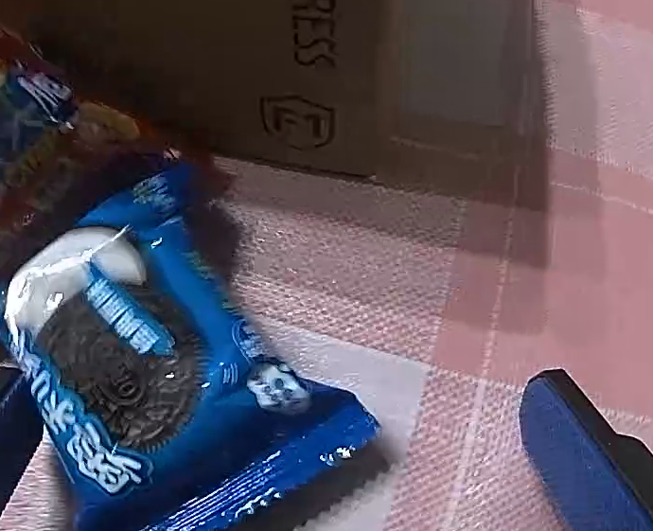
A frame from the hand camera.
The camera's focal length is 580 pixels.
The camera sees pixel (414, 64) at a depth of 0.20 m.
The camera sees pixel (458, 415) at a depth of 0.15 m.
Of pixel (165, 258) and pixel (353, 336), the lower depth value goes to pixel (165, 258).
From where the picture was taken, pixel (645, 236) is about 0.17 m away.
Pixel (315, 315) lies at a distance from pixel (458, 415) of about 0.05 m.
